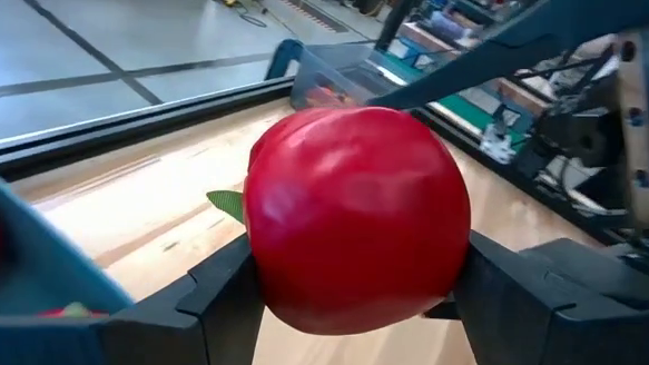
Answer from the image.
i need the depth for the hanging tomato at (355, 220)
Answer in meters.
0.078 m

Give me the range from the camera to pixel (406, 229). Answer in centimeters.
8.0 cm

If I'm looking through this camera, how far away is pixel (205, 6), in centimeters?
329.7 cm

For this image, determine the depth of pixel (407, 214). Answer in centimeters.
8.0 cm

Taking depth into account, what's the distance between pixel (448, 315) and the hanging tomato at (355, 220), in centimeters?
7.6 cm

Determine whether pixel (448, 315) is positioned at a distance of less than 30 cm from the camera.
yes

